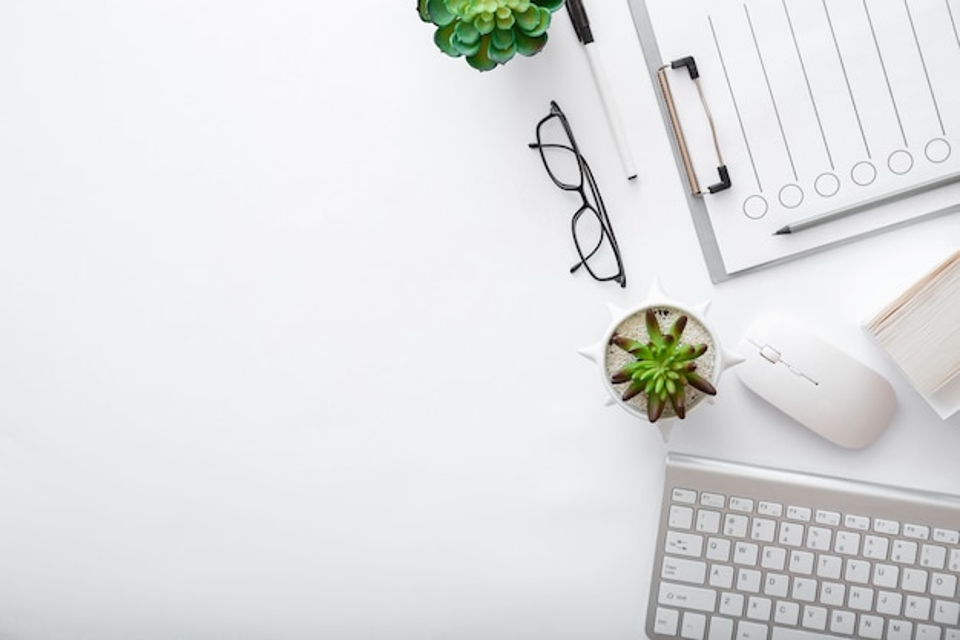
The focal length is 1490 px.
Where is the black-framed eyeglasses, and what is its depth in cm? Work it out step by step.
Location: (580, 183)
Opposite edges: (551, 100), (621, 286)
Apparent size = √((621 - 551)² + (286 - 100)²) = 199 px
Physical size ≈ 13.3 cm
Distance from the camera = focal length · physical size / apparent size = 1490 · 13.3 / 199 = 99.6 cm
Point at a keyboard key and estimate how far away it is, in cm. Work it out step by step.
Location: (687, 596)
Opposite edges: (660, 591), (715, 602)
Apparent size = √((715 - 660)² + (602 - 591)²) = 56 px
Physical size ≈ 3.7 cm
Distance from the camera = focal length · physical size / apparent size = 1490 · 3.7 / 56 = 98.4 cm
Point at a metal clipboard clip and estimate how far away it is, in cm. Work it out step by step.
Location: (680, 131)
Opposite edges: (672, 62), (710, 192)
Apparent size = √((710 - 672)² + (192 - 62)²) = 135 px
Physical size ≈ 8.8 cm
Distance from the camera = focal length · physical size / apparent size = 1490 · 8.8 / 135 = 97.1 cm
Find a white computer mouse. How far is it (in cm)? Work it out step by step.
Location: (815, 382)
Opposite edges: (744, 336), (885, 427)
Apparent size = √((885 - 744)² + (427 - 336)²) = 168 px
Physical size ≈ 10.9 cm
Distance from the camera = focal length · physical size / apparent size = 1490 · 10.9 / 168 = 96.7 cm
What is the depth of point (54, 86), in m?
1.033
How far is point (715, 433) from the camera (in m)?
1.005
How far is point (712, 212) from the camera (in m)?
0.988
